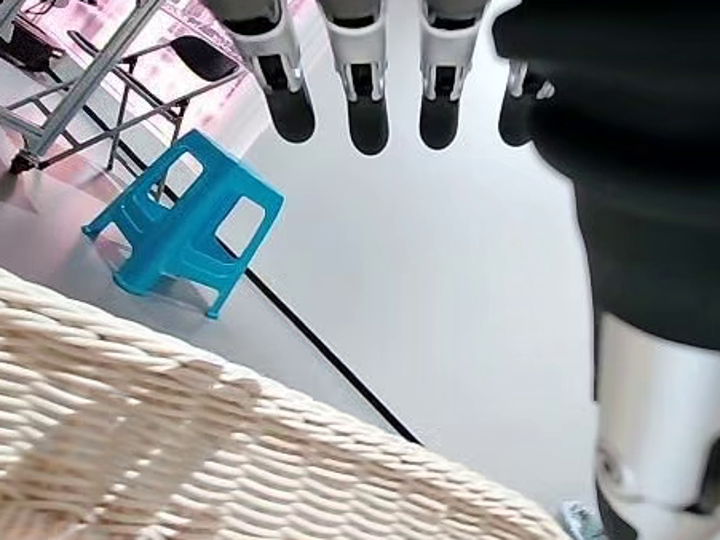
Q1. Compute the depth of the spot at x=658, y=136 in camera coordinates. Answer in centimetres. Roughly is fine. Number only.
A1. 5

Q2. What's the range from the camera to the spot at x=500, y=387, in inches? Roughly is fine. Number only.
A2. 70

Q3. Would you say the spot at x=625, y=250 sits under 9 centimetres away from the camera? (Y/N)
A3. Y

